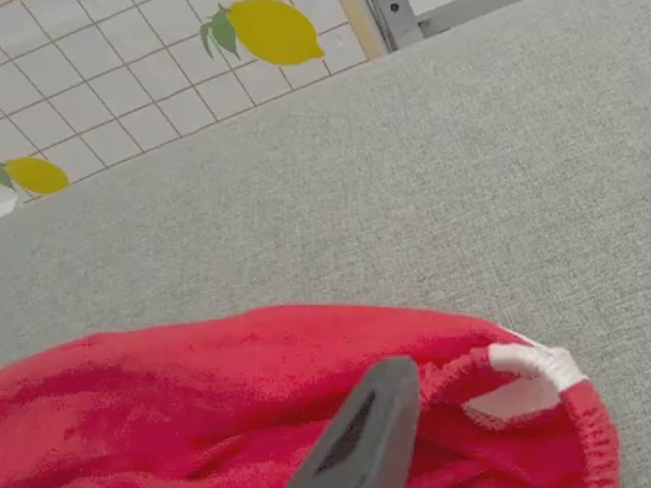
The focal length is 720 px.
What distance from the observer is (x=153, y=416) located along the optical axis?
20.0cm

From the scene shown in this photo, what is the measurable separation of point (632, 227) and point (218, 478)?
0.482 ft

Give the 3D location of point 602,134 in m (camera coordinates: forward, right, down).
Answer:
(0.267, 0.105, -0.044)

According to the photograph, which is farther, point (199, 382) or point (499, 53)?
point (499, 53)

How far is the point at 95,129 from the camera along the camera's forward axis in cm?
95.7

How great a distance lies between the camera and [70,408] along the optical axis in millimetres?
205

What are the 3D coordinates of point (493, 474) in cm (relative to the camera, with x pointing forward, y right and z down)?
(16.6, 3.9, 5.6)

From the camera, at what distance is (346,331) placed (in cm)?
19.1

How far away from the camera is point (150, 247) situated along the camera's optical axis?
1.109 ft

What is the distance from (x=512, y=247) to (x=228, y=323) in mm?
96

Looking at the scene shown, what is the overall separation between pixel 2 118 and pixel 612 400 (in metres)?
0.89

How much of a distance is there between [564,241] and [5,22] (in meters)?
0.79

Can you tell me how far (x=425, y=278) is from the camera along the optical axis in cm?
24.8

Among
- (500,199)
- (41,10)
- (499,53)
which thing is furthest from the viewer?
(41,10)

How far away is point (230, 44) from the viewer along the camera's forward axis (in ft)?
2.94

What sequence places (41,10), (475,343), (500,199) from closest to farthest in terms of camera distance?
1. (475,343)
2. (500,199)
3. (41,10)

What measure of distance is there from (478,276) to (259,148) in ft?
0.54

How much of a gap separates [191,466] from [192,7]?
752 mm

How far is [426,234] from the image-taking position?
264 millimetres

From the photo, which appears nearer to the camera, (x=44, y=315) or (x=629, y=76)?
(x=629, y=76)

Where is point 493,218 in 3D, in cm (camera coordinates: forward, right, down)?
(25.6, 6.0, -1.0)

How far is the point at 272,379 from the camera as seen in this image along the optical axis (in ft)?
0.62

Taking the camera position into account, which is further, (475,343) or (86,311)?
(86,311)
